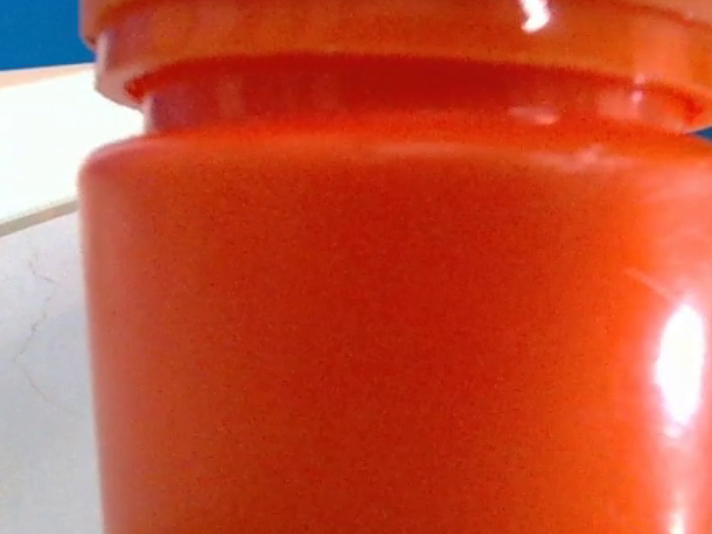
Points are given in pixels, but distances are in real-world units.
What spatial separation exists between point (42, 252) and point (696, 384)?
568 millimetres

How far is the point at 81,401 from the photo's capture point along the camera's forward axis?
39.4cm

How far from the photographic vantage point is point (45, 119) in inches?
22.96

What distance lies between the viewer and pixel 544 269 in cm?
4.5

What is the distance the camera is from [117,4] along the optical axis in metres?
0.053

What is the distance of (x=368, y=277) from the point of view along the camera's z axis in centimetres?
4.5

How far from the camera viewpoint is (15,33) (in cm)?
53.2

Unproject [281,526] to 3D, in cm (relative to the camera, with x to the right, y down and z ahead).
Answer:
(-0.6, 2.0, 4.9)

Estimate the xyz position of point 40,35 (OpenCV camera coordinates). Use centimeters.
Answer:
(-25.7, -18.9, 55.2)

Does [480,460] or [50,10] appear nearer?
[480,460]

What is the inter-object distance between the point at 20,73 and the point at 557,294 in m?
0.599

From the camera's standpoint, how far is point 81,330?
1.505 ft

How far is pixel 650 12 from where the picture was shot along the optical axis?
48mm

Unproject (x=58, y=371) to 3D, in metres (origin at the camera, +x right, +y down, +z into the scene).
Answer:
(-0.187, 0.066, 0.415)

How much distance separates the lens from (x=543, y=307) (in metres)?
0.045

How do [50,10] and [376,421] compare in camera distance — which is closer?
[376,421]

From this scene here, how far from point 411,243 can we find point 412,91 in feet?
0.039

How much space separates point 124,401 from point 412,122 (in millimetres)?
33

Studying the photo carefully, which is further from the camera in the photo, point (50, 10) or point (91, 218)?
point (50, 10)
